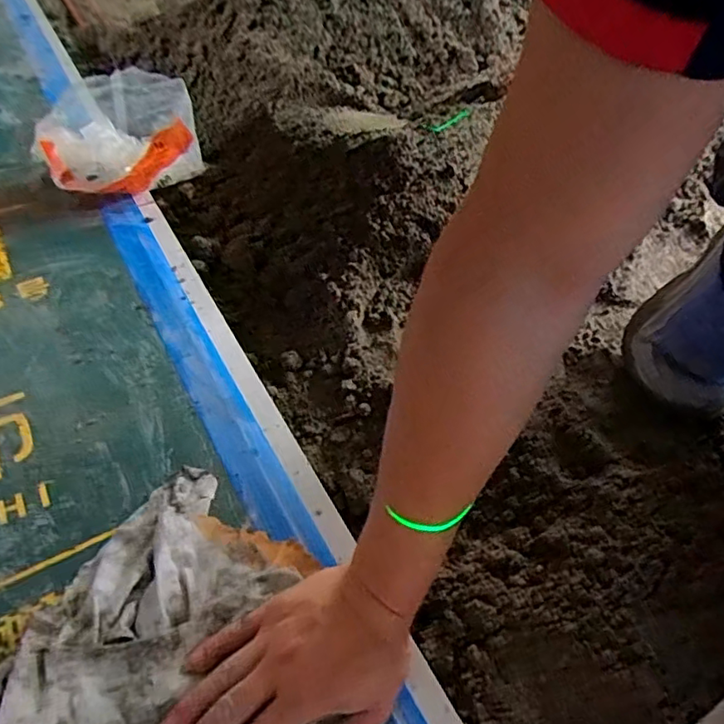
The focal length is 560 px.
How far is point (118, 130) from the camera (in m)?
0.672
